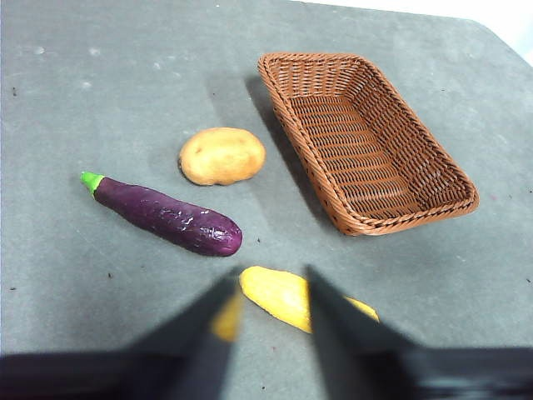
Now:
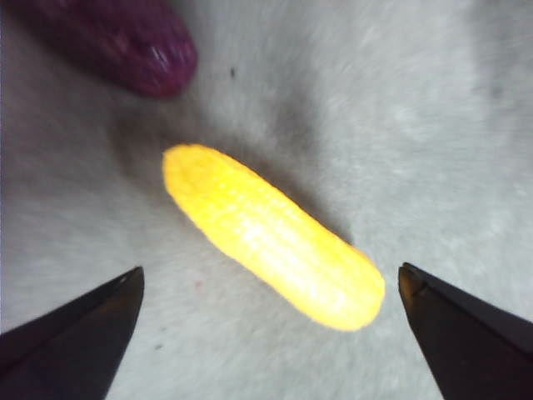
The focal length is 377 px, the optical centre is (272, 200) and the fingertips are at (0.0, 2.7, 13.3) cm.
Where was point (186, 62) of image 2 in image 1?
[238, 234]
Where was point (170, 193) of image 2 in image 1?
[245, 292]
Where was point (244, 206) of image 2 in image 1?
[279, 284]
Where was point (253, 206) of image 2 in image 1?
[283, 282]
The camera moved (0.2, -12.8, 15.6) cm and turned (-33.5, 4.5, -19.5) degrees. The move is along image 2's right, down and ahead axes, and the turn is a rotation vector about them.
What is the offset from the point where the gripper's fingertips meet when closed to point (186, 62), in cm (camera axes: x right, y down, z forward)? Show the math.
Same point in image 1: (238, 234)
Lens distortion: small
Corrected for the turn = (238, 234) rotated by (33.5, -4.5, 19.5) degrees = (232, -22)
Disparity in y = -22 − 62 = -84 px
Pixels from centre = -22 − 200 = -222 px
Depth = (focal length × move down − pixels from centre × move ahead) ÷ disparity = (377 × (-12.8) − (-222) × 15.6) ÷ (-84) = (-4825.6 − (-3463.2)) ÷ (-84) = -1362.4 ÷ (-84) = 16.2 cm
Right of the camera = (x − centre x) × depth ÷ focal length = (186 − 272) × 16.2 ÷ 377 = -3.7 cm
Down from the camera = (y − centre y) × depth ÷ focal length = (62 − 200) × 16.2 ÷ 377 = -5.9 cm
From the fingertips = (right, down, depth) − fingertips = (-3.7, -5.9, 16.2) − (0.0, 2.7, 13.3) = (-3.7, -8.6, 2.9) cm
Between the fingers? no
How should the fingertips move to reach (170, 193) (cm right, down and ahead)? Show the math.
Same point in image 1: (245, 292)
Lens distortion: small
Corrected for the turn = (245, 292) rotated by (33.5, -4.5, 19.5) degrees = (222, 47)
Disparity in y = 47 − 193 = -146 px
Pixels from centre = 47 − 200 = -153 px
Depth = (focal length × move down − pixels from centre × move ahead) ÷ disparity = (377 × (-12.8) − (-153) × 15.6) ÷ (-146) = (-4825.6 − (-2386.8)) ÷ (-146) = -2438.8 ÷ (-146) = 16.7 cm
Right of the camera = (x − centre x) × depth ÷ focal length = (170 − 272) × 16.7 ÷ 377 = -4.5 cm
Down from the camera = (y − centre y) × depth ÷ focal length = (193 − 200) × 16.7 ÷ 377 = -0.3 cm
From the fingertips = (right, down, depth) − fingertips = (-4.5, -0.3, 16.7) − (0.0, 2.7, 13.3) = (-4.5, -3.0, 3.4) cm
Between the fingers? no
